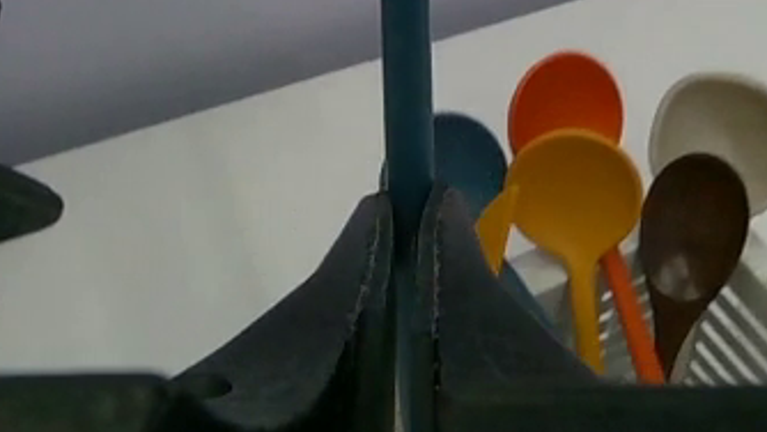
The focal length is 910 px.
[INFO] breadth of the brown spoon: 1.1 inches
